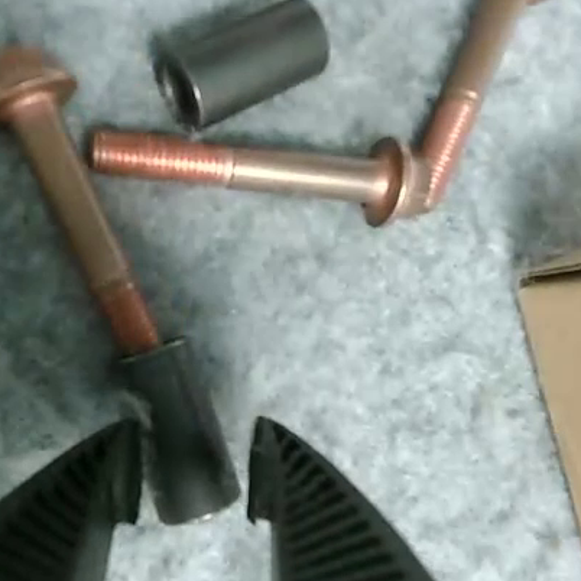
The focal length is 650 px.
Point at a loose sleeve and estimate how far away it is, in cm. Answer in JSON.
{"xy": [242, 58], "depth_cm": 12.7}
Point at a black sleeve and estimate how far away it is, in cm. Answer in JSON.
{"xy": [184, 434], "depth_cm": 11.3}
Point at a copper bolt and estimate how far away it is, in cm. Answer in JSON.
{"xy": [67, 188], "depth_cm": 12.1}
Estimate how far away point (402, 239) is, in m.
0.15
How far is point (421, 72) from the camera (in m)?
0.16
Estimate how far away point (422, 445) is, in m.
0.15
